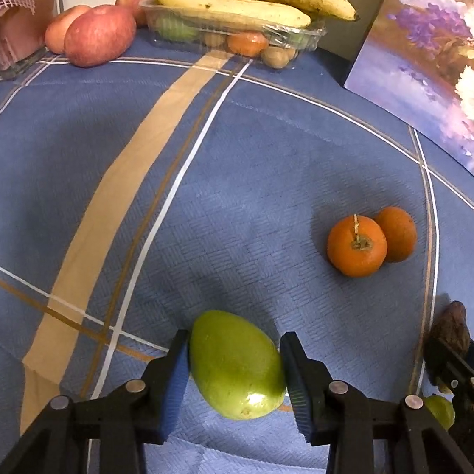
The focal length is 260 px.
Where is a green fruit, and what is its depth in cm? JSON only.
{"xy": [237, 370], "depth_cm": 8.9}
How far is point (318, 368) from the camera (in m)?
0.082
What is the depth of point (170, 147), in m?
0.152
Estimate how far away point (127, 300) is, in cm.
12.5
